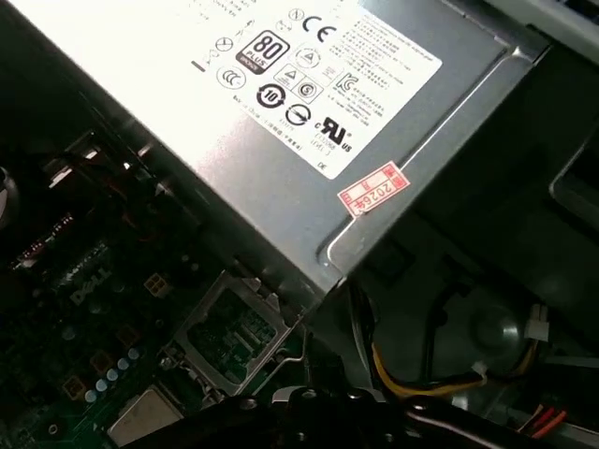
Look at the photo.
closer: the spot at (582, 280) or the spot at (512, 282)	spot at (582, 280)
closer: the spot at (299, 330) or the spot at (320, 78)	spot at (320, 78)
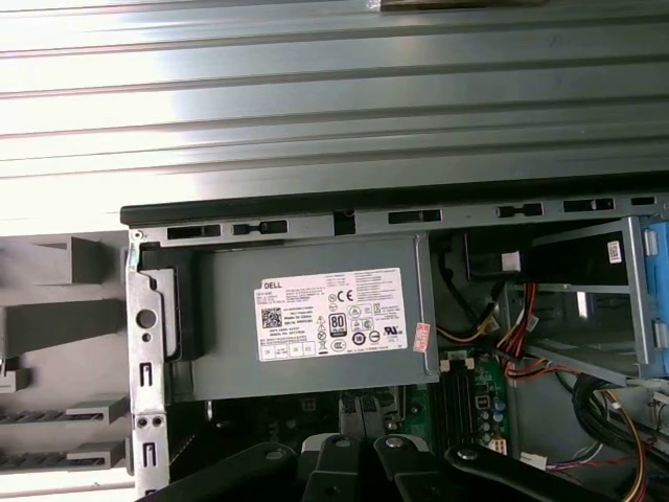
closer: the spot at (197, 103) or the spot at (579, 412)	spot at (579, 412)
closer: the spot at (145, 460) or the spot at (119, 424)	spot at (145, 460)
